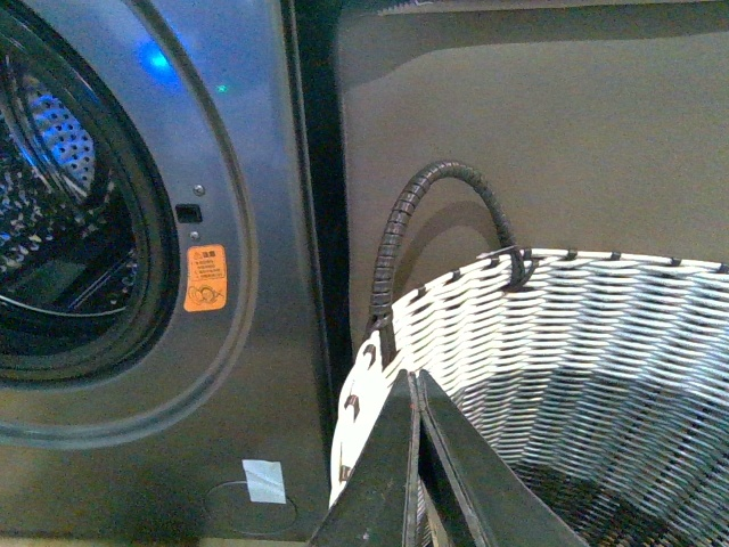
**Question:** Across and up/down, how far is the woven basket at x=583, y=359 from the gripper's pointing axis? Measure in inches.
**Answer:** 7.1 inches right, 7.4 inches down

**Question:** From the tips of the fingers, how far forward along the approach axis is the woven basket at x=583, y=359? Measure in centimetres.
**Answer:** 22.9 centimetres

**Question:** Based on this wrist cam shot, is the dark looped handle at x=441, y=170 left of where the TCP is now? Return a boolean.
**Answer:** false

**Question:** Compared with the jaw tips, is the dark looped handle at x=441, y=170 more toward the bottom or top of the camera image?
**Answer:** top

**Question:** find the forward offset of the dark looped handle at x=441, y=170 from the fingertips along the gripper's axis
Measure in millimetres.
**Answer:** 201 millimetres

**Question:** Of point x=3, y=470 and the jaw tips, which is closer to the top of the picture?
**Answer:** the jaw tips

